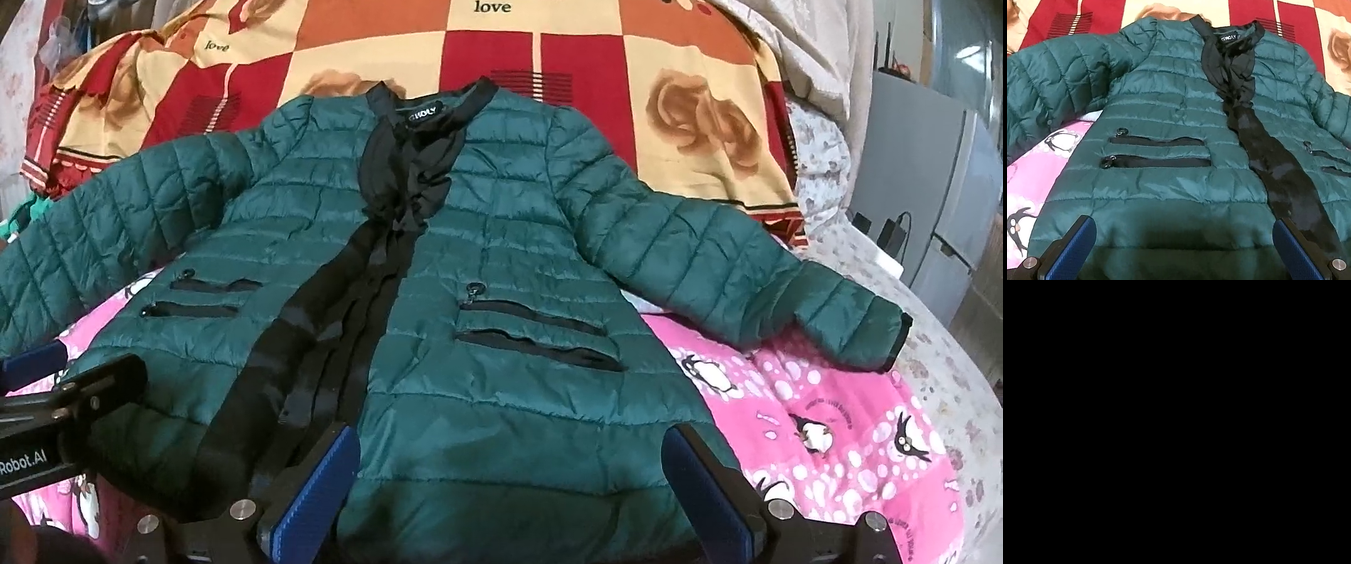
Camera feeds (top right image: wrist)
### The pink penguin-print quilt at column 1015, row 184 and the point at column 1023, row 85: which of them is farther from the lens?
the point at column 1023, row 85

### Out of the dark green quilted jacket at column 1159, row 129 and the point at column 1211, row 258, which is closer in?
the point at column 1211, row 258

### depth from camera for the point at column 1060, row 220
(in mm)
145 millimetres

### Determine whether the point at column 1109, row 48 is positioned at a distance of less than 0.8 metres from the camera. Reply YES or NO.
YES

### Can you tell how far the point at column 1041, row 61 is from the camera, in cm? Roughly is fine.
25 centimetres

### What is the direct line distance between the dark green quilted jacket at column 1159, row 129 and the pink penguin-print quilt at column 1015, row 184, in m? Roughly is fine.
0.20 metres

